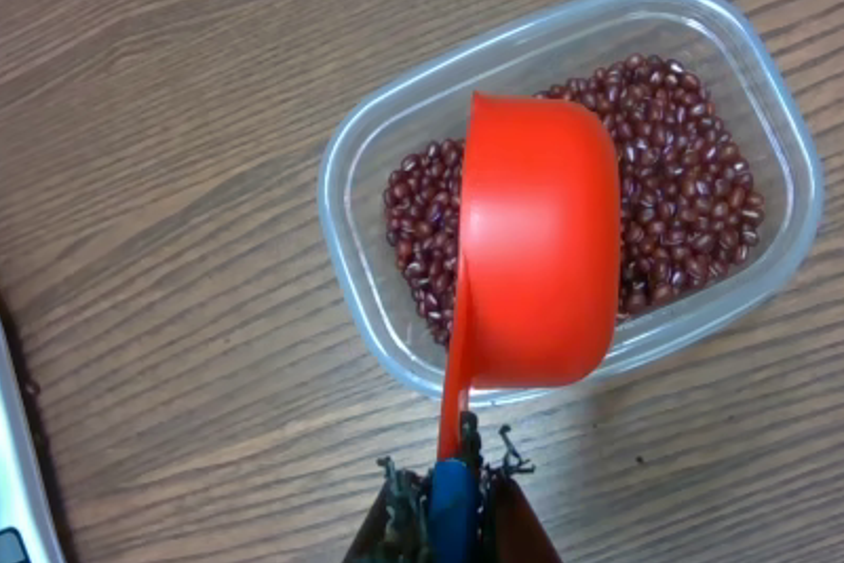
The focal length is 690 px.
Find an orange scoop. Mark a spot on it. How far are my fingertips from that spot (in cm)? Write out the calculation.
Where the fingertips would meet: pixel (472, 511), depth ≈ 9.5 cm
Orange scoop: pixel (536, 273), depth ≈ 10.4 cm
Ahead = object depth - fingertip depth = 10.4 - 9.5 = 0.9 cm
Right of the fingertips ≈ 1.0 cm
Down from the fingertips ≈ -3.3 cm
Straight-line distance = √(ahead² + right² + down²) = √(0.9² + 1.0² + (-3.3)²) = 3.6 cm
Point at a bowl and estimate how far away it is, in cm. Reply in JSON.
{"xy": [659, 17], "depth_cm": 23.4}
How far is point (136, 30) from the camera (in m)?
0.343
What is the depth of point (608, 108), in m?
0.259
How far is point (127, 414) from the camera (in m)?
0.315
